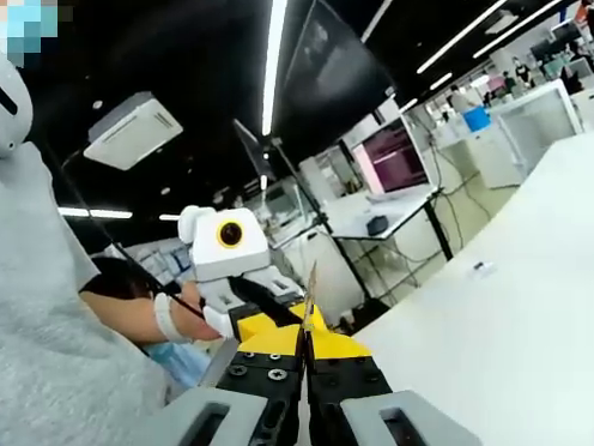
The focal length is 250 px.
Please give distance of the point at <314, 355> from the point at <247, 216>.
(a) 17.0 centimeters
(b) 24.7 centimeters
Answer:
(a) 17.0 centimeters
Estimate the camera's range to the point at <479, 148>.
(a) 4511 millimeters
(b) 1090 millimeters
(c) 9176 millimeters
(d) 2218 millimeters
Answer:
(d) 2218 millimeters
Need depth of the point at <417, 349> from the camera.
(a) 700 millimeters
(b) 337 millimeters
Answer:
(b) 337 millimeters
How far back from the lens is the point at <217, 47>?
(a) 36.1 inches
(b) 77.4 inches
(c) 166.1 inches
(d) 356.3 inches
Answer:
(b) 77.4 inches
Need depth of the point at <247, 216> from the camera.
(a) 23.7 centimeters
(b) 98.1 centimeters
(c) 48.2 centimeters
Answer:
(a) 23.7 centimeters
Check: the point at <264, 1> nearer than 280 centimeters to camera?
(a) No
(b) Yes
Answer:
(b) Yes
